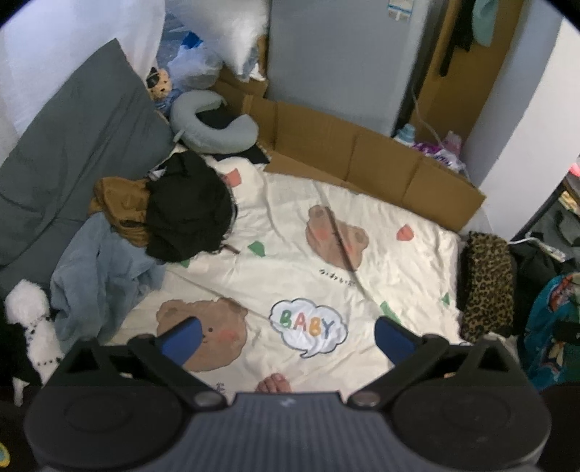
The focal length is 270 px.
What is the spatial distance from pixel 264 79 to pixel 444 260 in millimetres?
815

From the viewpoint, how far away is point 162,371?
7.0cm

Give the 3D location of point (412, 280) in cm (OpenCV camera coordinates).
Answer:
(35.4, 6.3, 70.0)

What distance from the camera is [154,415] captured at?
5.0 centimetres

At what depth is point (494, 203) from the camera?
65.3 cm

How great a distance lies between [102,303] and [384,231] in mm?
780

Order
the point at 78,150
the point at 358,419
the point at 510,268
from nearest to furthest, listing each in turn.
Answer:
the point at 358,419
the point at 78,150
the point at 510,268

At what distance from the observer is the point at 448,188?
0.700m

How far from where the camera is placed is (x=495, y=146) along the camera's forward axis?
574 mm

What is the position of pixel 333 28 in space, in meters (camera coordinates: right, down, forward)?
(0.133, -0.655, 0.556)

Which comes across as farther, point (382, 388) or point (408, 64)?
point (408, 64)

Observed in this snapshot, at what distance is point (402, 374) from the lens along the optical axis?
0.070 m

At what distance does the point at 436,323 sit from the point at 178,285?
67.9 cm

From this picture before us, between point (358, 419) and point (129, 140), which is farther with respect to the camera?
point (129, 140)

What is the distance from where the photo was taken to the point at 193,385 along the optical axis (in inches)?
2.54

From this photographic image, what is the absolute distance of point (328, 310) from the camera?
64.0cm

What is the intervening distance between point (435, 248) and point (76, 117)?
108.7 centimetres

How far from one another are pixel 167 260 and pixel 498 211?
0.993 m

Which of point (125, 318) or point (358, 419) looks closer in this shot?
point (358, 419)

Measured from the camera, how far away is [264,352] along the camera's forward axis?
570mm

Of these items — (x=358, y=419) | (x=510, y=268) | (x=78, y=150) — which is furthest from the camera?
(x=510, y=268)

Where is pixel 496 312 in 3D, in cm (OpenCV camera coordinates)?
(62.0, 15.8, 60.8)

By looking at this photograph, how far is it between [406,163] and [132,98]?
32.81 inches
